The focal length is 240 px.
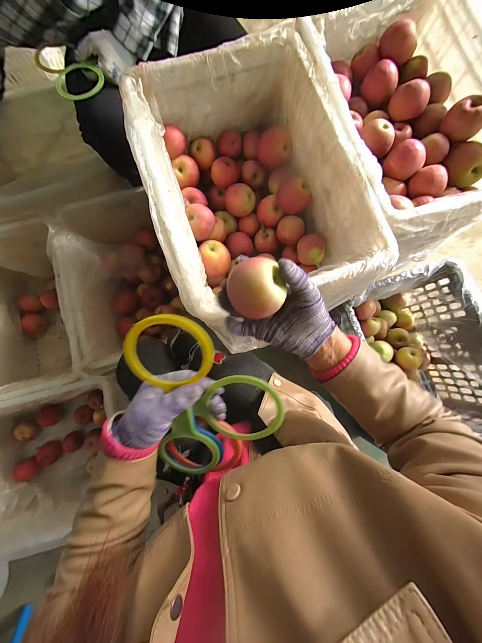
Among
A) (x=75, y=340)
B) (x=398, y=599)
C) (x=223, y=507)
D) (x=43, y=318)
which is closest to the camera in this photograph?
(x=398, y=599)

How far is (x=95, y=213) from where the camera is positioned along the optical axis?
2.319 ft

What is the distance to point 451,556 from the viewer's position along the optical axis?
0.119 meters

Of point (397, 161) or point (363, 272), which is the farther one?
point (397, 161)

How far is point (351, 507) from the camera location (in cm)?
17.2

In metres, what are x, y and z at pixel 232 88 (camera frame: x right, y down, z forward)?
(-0.018, -0.478, 0.498)

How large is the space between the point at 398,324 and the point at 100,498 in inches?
37.86

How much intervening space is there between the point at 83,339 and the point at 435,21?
111.0cm

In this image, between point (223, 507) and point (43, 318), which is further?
point (43, 318)

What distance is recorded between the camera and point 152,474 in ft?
1.039

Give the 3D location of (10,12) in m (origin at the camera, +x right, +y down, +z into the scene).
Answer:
(-0.446, -0.597, 0.469)

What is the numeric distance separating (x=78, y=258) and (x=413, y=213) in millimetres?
784

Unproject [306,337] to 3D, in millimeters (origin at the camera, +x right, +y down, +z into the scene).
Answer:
(78, 19, 291)

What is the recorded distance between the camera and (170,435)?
0.305 m

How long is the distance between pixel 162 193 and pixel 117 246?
1.500 ft

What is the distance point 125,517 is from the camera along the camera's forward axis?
0.291 m

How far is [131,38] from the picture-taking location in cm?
48.6

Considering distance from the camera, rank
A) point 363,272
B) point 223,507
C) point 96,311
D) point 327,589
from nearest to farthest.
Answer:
point 327,589
point 223,507
point 363,272
point 96,311

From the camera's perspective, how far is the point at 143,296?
83.4cm

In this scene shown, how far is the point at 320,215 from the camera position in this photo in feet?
1.759

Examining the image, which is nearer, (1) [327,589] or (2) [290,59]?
(1) [327,589]

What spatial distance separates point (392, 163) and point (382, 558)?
24.58 inches

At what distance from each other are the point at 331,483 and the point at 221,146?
26.87 inches
